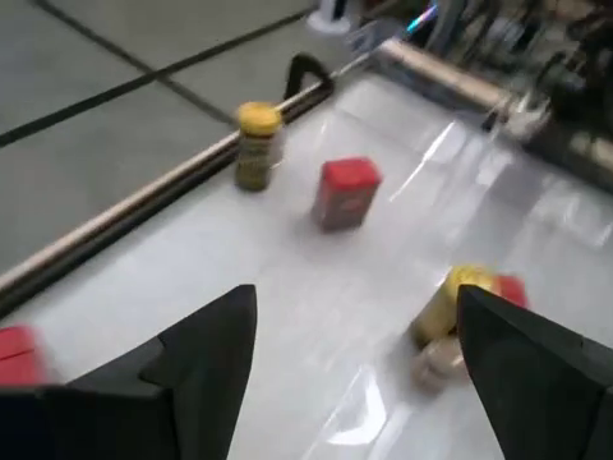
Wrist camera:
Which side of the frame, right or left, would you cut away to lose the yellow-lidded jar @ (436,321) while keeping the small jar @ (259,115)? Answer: right
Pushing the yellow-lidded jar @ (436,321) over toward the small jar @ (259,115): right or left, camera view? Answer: left
